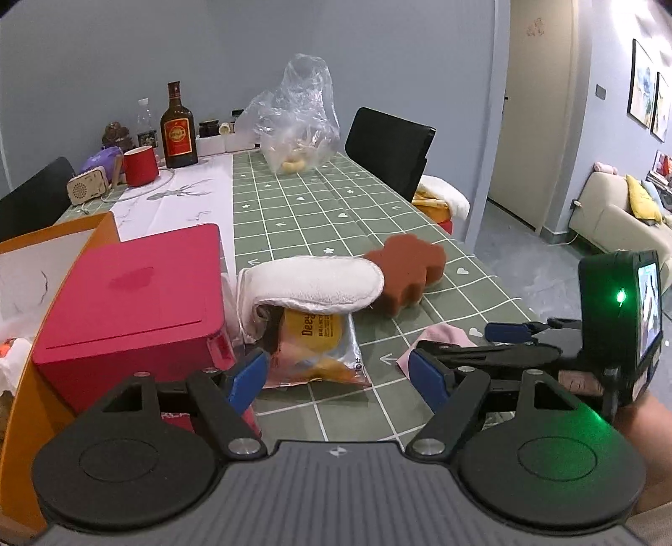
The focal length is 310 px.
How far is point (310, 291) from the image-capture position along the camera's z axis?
0.243 meters

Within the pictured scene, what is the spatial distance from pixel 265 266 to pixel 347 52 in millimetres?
981

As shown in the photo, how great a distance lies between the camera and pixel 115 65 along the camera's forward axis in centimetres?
62.4

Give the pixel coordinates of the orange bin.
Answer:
(55, 235)

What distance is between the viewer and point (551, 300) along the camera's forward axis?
1.510 m

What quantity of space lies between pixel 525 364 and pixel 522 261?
6.687 feet

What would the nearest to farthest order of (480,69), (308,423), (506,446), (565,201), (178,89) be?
(506,446) < (308,423) < (178,89) < (480,69) < (565,201)

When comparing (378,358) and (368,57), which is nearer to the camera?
(378,358)

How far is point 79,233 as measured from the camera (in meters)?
0.251

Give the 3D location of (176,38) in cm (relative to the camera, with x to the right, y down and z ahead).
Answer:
(-50.5, -76.1, 66.0)

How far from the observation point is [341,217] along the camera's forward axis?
495 millimetres

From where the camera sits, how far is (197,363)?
0.452 feet

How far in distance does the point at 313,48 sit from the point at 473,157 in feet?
2.932

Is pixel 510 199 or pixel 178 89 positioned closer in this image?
pixel 178 89

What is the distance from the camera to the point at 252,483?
49 millimetres

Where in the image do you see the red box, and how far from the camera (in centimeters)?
(130, 298), 14.6 centimeters

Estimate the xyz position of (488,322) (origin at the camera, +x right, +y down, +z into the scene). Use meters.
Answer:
(0.162, 0.044, 0.309)

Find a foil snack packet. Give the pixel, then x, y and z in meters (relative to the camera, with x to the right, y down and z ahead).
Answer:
[319, 349], at (-0.014, 0.053, 0.243)

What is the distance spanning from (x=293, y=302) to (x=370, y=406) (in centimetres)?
10.1

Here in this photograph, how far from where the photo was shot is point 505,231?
216.4 cm
